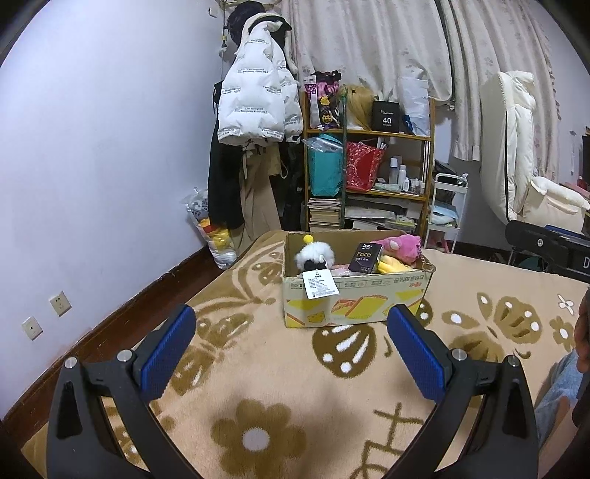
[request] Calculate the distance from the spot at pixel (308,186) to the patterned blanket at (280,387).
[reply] ~1.087 metres
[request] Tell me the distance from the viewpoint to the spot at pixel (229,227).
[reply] ~1.196 metres
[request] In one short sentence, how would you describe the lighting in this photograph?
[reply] The room is evenly and adequately lit, with no deep shadows obscuring the main objects.
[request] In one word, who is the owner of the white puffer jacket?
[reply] Unknown
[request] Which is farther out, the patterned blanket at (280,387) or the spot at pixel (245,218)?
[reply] the spot at pixel (245,218)
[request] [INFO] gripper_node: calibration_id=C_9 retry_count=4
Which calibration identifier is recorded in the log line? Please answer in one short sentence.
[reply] The recorded calibration identifier is C_9.
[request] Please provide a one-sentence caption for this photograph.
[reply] A robotic gripper faces a cardboard box of assorted items in a lived-in room.
